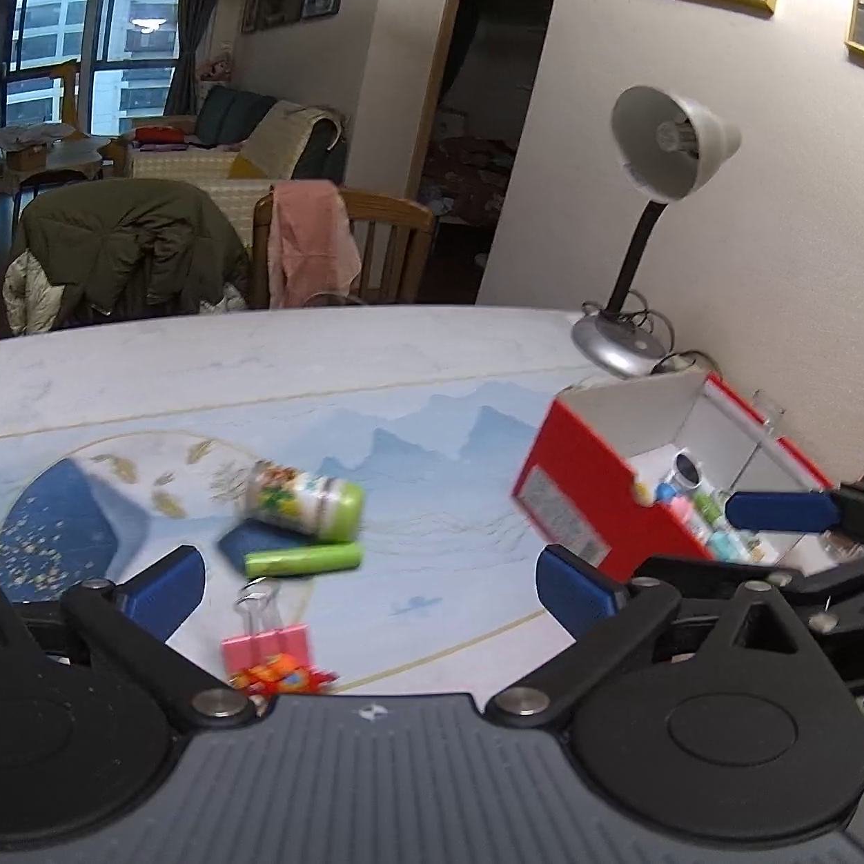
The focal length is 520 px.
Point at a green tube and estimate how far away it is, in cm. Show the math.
Position in the image: (304, 559)
Edges: (245, 568), (363, 554)
Apparent span = sqrt((363 - 245)^2 + (568 - 554)^2) = 119 px
Physical span: about 8.2 cm
Distance from the camera = focal length * physical span / apparent span = 520 * 8.2 / 119 = 35.8 cm
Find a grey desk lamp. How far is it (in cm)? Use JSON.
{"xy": [663, 174], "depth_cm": 48.5}
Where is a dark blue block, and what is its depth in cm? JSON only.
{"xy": [246, 542], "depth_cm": 36.1}
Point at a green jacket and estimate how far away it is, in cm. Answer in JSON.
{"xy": [128, 250], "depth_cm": 107.3}
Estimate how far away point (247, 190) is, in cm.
167.9
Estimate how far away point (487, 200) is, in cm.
337.1
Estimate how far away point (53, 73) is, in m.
2.99
